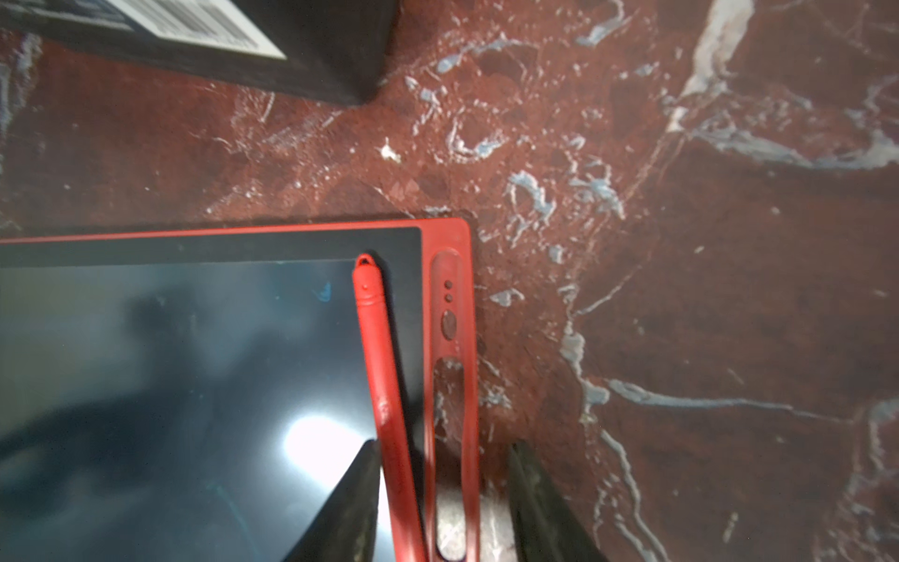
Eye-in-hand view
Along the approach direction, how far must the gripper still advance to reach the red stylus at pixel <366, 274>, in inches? Around 1.1 in forward.
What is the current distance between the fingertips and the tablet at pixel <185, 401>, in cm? Around 9.6 cm, I'd say.
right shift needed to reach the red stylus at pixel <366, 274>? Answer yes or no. No
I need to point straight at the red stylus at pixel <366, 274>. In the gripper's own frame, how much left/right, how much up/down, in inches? Go 1.0 in left and 1.7 in up.
